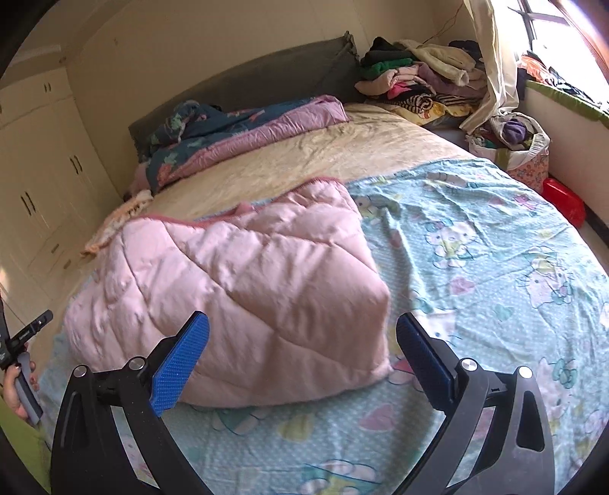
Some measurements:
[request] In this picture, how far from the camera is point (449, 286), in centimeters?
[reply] 23.5 cm.
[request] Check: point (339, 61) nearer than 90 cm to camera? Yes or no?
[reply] No.
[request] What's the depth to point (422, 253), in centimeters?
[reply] 29.0 cm.
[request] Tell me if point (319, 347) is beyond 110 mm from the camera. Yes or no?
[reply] Yes.
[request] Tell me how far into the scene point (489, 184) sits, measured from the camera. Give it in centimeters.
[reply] 34.6 cm.
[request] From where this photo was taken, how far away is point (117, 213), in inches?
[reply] 38.6 in.
